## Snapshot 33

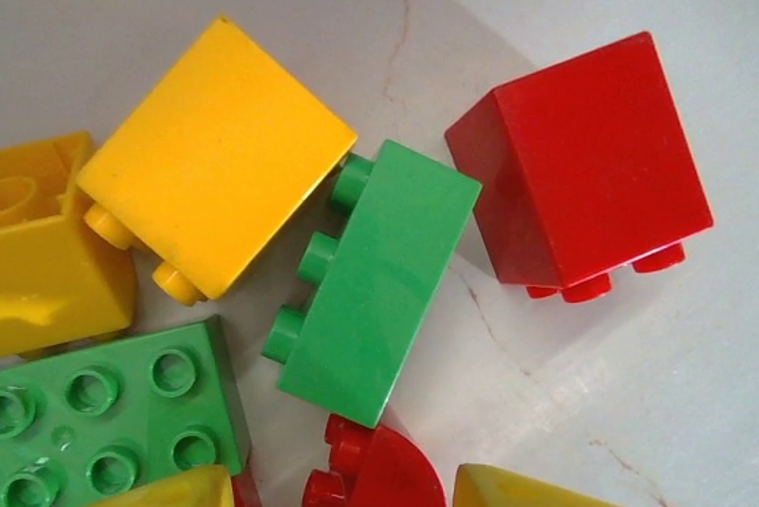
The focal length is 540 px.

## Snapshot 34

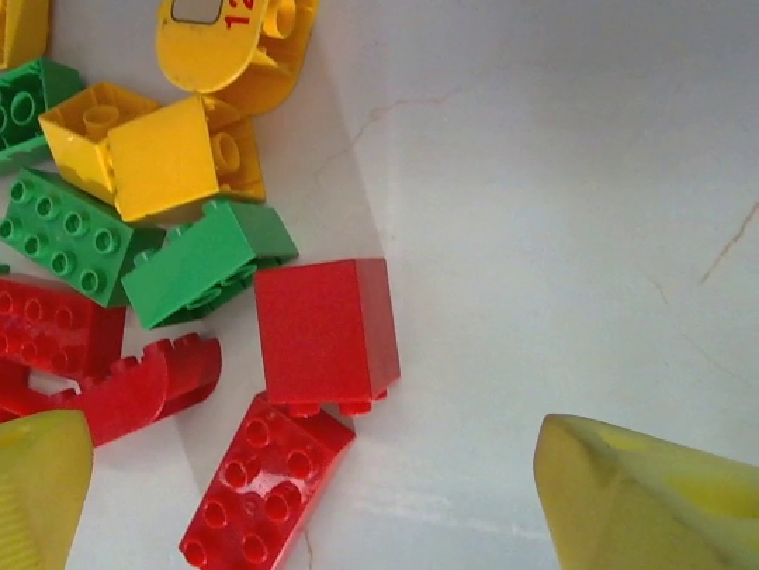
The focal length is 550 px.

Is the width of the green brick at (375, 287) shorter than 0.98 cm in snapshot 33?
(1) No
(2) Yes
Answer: 1
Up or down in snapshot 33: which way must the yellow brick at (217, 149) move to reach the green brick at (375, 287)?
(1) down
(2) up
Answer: 1
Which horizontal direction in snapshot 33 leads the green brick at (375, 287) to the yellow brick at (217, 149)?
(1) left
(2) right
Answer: 1
